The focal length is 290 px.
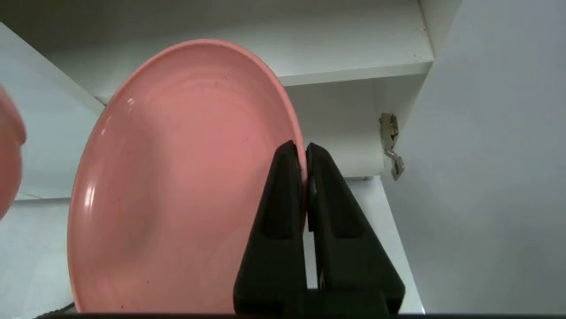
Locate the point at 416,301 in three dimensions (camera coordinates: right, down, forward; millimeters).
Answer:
(255, 266, 541)

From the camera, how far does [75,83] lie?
30.3 cm

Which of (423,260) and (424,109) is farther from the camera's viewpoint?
(423,260)

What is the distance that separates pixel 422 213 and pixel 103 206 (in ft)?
1.179

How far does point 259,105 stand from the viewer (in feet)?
0.492

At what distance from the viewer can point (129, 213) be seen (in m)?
0.188

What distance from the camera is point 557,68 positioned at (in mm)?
154

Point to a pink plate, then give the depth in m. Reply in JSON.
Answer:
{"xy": [185, 177], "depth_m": 0.180}

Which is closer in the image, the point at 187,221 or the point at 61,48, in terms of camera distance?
the point at 187,221

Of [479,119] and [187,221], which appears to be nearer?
[187,221]

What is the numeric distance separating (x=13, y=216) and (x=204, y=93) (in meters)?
0.919

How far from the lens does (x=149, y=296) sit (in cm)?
16.8

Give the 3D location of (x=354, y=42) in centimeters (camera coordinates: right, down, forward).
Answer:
(7.3, -12.0, 29.2)

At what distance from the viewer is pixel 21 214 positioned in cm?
76.4

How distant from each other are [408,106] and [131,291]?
1.152 feet

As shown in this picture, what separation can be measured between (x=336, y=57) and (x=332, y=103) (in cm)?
30.8

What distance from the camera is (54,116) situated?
304 millimetres

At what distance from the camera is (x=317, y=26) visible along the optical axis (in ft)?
1.011
